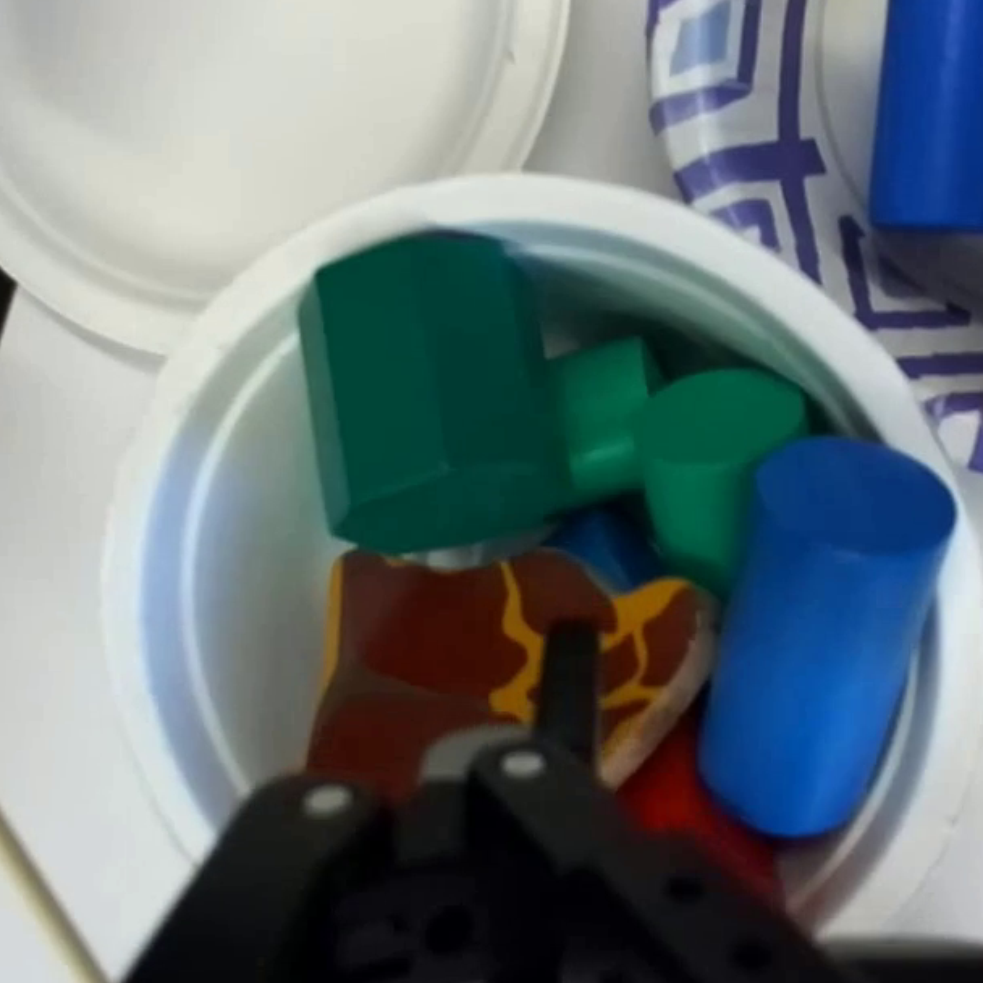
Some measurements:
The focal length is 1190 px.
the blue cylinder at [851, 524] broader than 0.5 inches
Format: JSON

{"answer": true}

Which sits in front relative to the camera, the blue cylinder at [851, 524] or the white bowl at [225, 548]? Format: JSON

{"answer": "blue cylinder"}

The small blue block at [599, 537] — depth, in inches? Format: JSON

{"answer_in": 8.7}

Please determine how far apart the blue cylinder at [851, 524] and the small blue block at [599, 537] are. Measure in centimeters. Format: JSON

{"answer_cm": 6.4}

